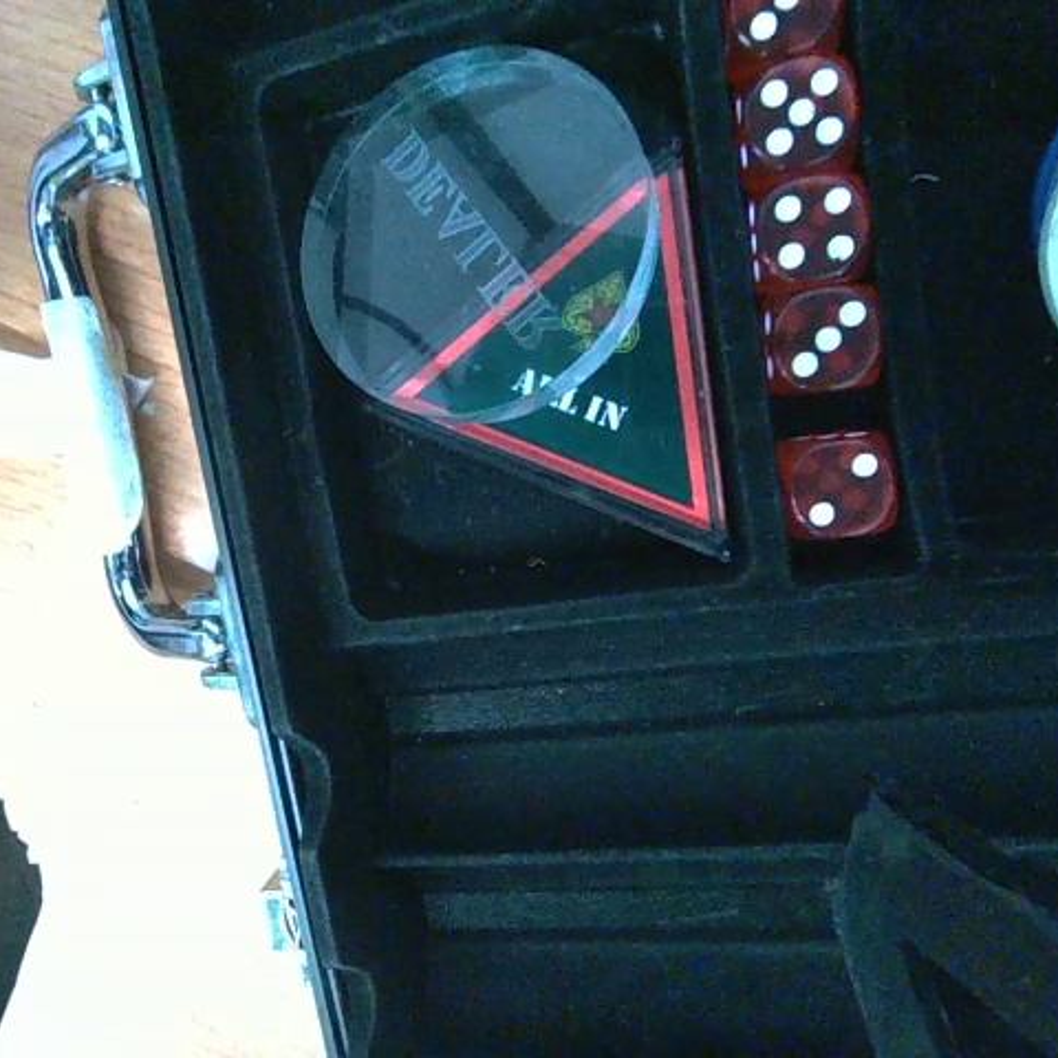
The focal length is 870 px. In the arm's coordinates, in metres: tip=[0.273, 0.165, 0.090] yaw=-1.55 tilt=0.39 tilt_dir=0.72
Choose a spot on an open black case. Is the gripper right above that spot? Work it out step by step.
Open black case: pixel (598, 728)
Spot straight below the gripper: (529, 652)
Offset right in the image ≈ 0.013 m
Offset up in the image ≈ -0.014 m
Image right, in the arm's axes = (cos(yaw), sin(yaw)) = (cos(-1.55), sin(-1.55)) = (0.021, -1.000)
Image up, in the arm's axes = (-sin(yaw), cos(yaw)) = (1.000, 0.021)
Move = offset right * image right + offset up * image up = 0.013 * (0.021, -1.000) + (-0.014) * (1.000, 0.021) = (-0.014, -0.013) m
Target = tip + move = (0.273, 0.165) + (-0.014, -0.013) = (0.259, 0.152) m
Distance to move = sqrt((-0.014)^2 + (-0.013)^2) = 0.019 m
Lined up (within 0.02 m)? 0.019 < 0.02, so yes
